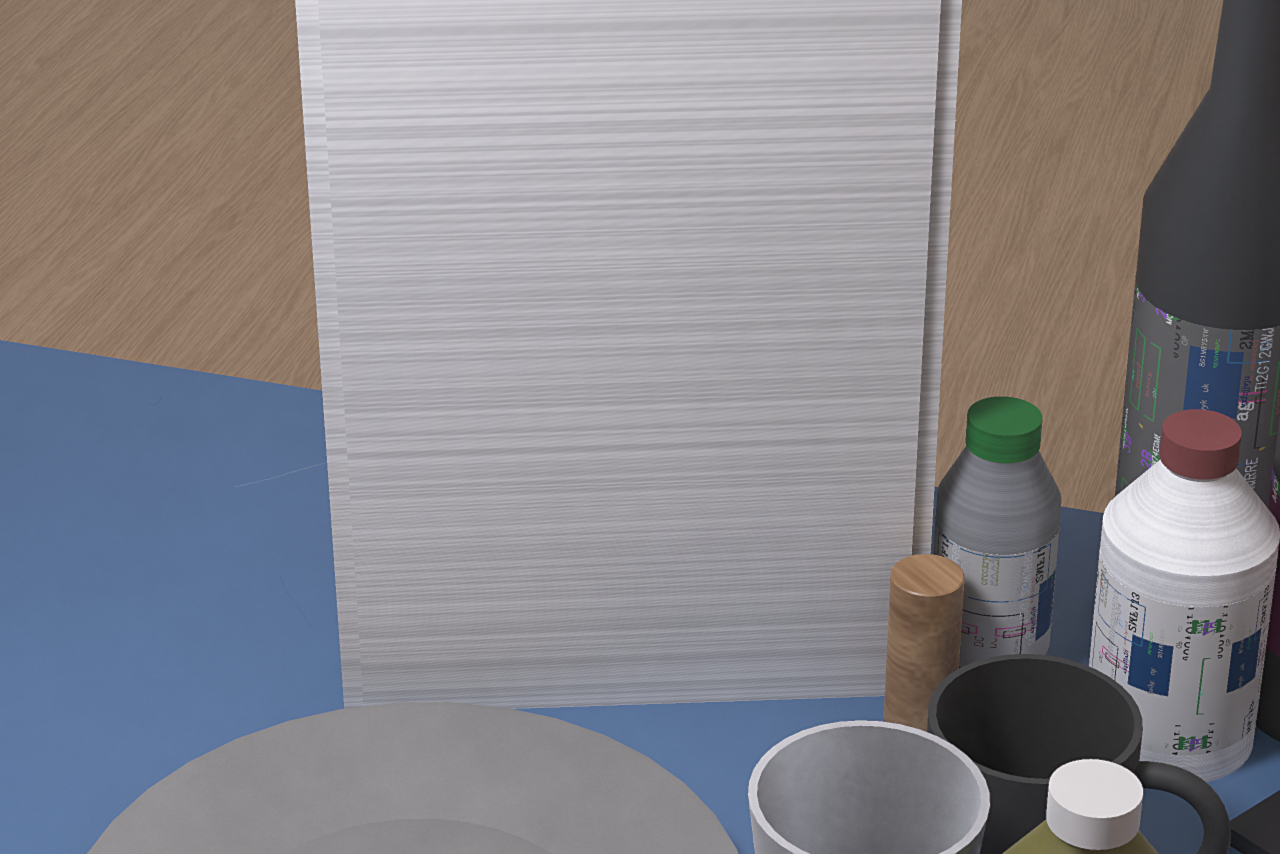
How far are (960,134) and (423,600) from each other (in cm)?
192.5

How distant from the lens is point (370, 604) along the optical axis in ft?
3.999

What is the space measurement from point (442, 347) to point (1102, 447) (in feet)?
4.847

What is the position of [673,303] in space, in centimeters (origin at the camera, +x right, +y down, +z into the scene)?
(1.3, -4.7, 115.3)

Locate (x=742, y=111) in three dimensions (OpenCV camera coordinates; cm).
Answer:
(3.8, -11.6, 111.2)

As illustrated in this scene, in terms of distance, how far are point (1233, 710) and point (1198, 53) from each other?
6.980 ft

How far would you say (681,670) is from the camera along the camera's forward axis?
124.4cm

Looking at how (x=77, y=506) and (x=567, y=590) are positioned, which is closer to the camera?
(x=567, y=590)

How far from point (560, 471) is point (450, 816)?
5.58 inches

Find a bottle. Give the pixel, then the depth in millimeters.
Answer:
(1188, 597), 1158 millimeters

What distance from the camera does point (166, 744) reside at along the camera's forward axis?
4.038ft

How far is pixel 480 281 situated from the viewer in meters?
1.143

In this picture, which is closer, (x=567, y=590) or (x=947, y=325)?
(x=567, y=590)

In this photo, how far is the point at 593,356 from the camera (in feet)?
3.817

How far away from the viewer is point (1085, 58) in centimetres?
321.7

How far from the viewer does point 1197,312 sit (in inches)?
47.85

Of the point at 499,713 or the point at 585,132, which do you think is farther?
the point at 499,713

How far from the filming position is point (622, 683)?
4.089 ft
